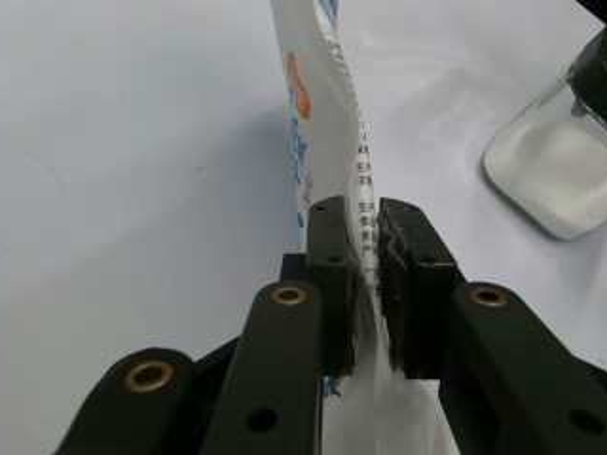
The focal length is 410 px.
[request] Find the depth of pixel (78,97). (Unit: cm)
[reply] 17.0 cm
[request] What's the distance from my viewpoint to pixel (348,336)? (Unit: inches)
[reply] 3.3 in
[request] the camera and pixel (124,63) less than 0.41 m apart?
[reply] yes
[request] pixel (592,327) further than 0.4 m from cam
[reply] no
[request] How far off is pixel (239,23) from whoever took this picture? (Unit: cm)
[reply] 23.2 cm
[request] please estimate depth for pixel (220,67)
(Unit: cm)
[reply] 20.8 cm
